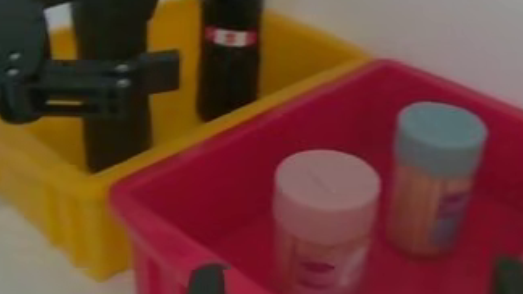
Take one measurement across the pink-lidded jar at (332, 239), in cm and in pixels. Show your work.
Actual size ≈ 4.4 cm
Edges: (276, 229), (369, 246)
Size in pixels = √((369 - 276)² + (246 - 229)²) = 95 px
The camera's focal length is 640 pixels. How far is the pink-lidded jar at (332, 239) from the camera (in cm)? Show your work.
Depth = focal length · actual size / size in pixels = 640 · 4.4 / 95 = 29.6 cm
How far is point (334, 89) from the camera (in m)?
0.406
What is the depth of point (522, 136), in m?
0.401
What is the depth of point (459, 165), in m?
0.340
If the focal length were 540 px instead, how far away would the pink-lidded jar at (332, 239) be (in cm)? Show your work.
Depth = focal length · actual size / size in pixels = 540 · 4.4 / 95 = 25.0 cm
